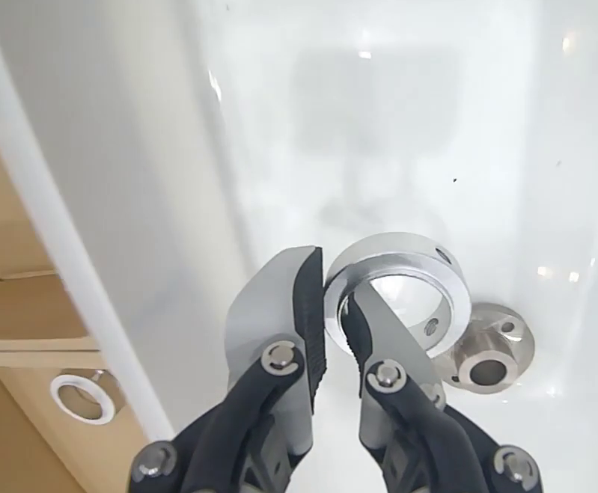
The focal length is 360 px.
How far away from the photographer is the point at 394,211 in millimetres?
171

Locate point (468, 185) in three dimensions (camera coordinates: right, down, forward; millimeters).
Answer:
(77, -28, 159)

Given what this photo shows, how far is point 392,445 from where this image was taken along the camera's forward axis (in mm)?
78

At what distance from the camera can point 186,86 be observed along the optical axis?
168 millimetres

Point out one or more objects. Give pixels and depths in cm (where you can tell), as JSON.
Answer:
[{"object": "flanged metal hub", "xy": [489, 351], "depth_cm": 16.3}, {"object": "silver ring collar", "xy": [399, 289]}]

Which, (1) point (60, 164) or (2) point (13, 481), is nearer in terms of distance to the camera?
(1) point (60, 164)

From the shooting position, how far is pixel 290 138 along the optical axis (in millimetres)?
168

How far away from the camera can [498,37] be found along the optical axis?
0.137m

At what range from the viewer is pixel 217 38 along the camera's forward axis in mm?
159

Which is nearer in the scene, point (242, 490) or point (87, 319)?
point (242, 490)

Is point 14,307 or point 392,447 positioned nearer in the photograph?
point 392,447

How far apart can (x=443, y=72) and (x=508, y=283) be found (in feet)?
0.345

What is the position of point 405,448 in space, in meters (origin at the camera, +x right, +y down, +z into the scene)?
(0.023, 0.045, 0.073)

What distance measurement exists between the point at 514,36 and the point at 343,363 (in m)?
0.180

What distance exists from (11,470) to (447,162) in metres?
0.410

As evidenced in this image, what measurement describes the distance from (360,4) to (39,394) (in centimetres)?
34.6

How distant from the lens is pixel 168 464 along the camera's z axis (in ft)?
0.231

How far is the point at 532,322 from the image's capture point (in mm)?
176
